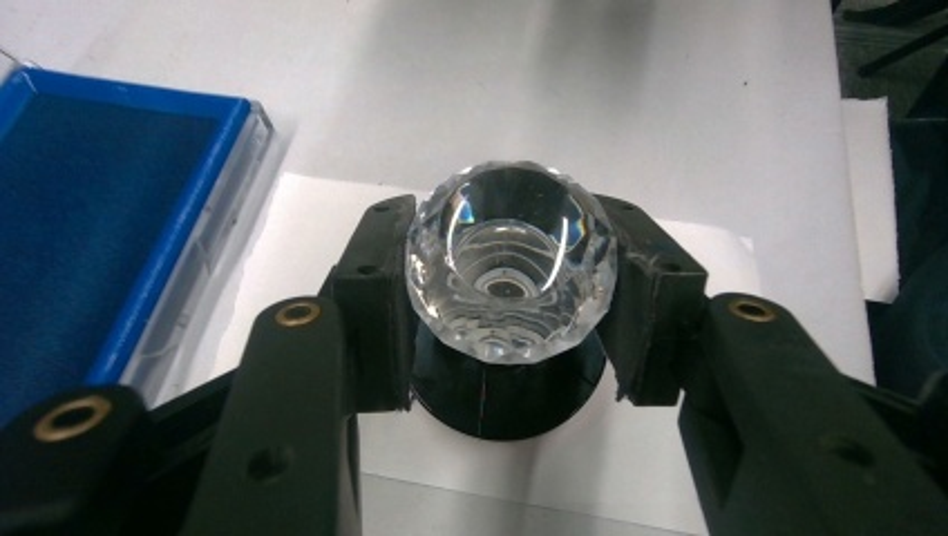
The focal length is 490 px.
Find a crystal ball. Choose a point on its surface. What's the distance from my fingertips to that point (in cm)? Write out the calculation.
Where the fingertips would meet: at (496, 247), depth ~ 10.8 cm
Crystal ball: at (544, 224), depth ~ 9.3 cm
Forward = object depth - fingertip depth = 9.3 - 10.8 = -1.5 cm
Right of the fingertips ~ 0.9 cm
Down from the fingertips ~ -0.4 cm
Total distance = sqrt(forward**2 + right**2 + down**2) = sqrt((-1.5)**2 + 0.9**2 + (-0.4)**2) = 1.8 cm
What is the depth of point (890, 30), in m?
1.080
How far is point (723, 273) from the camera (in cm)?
14.3
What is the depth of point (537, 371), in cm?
10.9
